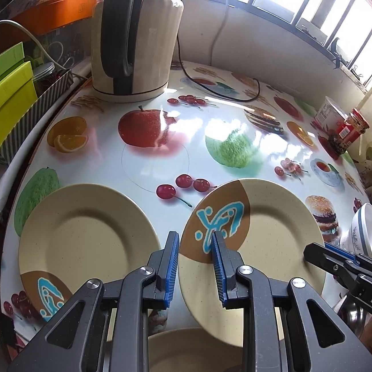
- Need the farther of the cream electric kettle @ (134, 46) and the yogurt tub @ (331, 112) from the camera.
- the yogurt tub
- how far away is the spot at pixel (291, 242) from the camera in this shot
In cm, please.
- approx. 14.0 centimeters
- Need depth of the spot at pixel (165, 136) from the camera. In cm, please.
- approx. 22.8 centimeters
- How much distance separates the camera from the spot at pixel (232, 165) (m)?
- approx. 0.228 meters
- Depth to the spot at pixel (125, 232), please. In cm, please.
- approx. 14.8 centimeters
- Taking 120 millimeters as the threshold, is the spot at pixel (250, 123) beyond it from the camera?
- yes
